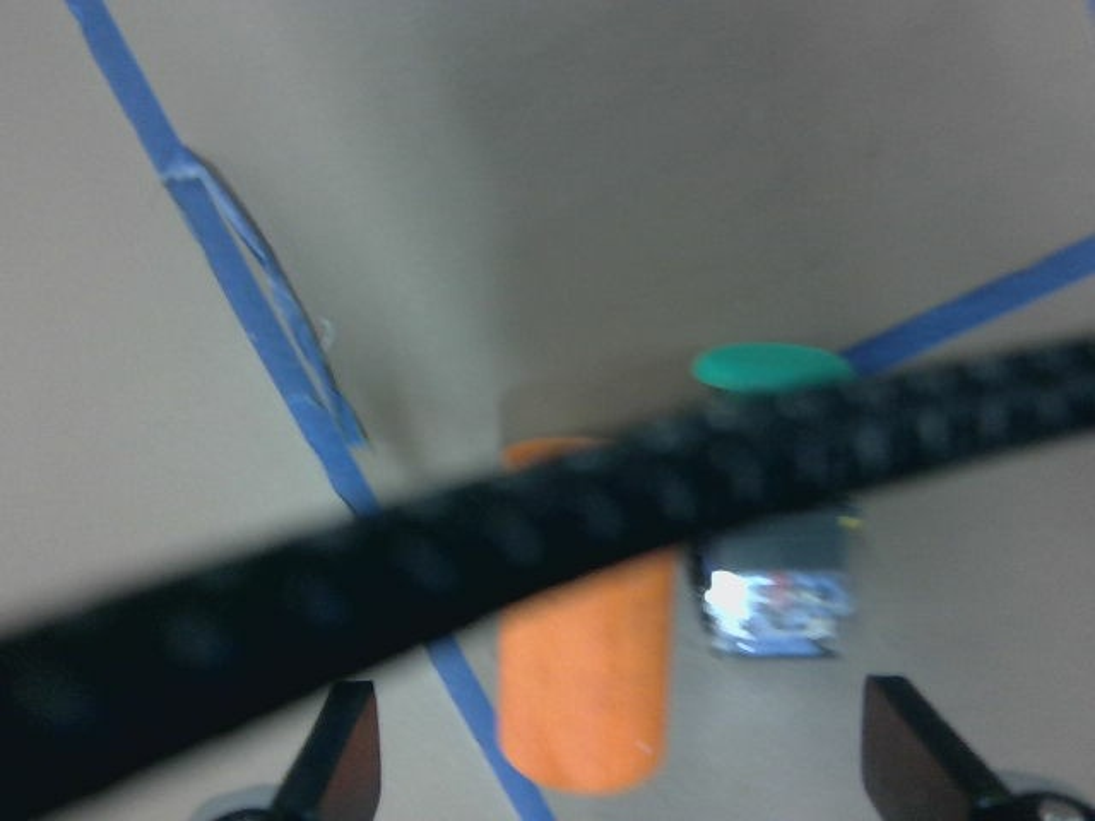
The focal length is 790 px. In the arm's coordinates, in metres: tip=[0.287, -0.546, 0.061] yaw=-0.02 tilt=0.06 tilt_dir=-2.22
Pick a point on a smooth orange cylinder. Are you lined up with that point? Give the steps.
Smooth orange cylinder: pixel (587, 645)
Going straight down, the gripper lands at: (608, 620)
Error right in the picture ≈ -0.005 m
Error up in the picture ≈ -0.006 m
Picture right, in the arm's axes = (cos(yaw), sin(yaw)) = (cos(-0.02), sin(-0.02)) = (1.000, -0.020)
Picture up, in the arm's axes = (-sin(yaw), cos(yaw)) = (0.020, 1.000)
Move = error right × picture right + error up × picture up = -0.005 × (1.000, -0.020) + (-0.006) × (0.020, 1.000) = (-0.005, -0.006) m
Target = tip + move = (0.287, -0.546) + (-0.005, -0.006) = (0.282, -0.552) m
Distance to move = √((-0.005)² + (-0.006)²) = 0.008 m
Lined up (within 0.02 m)? 0.008 < 0.02, so yes
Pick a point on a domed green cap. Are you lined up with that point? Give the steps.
Domed green cap: pixel (758, 366)
Going straight down, the gripper lands at: (608, 620)
Error right in the picture ≈ 0.040 m
Error up in the picture ≈ 0.061 m
Picture right, in the arm's axes = (cos(yaw), sin(yaw)) = (cos(-0.02), sin(-0.02)) = (1.000, -0.020)
Picture up, in the arm's axes = (-sin(yaw), cos(yaw)) = (0.020, 1.000)
Move = error right × picture right + error up × picture up = 0.040 × (1.000, -0.020) + 0.061 × (0.020, 1.000) = (0.041, 0.060) m
Target = tip + move = (0.287, -0.546) + (0.041, 0.060) = (0.328, -0.486) m
Distance to move = √(0.041² + 0.060²) = 0.073 m
Lined up (within 0.02 m)? 0.073 ≥ 0.02, so no
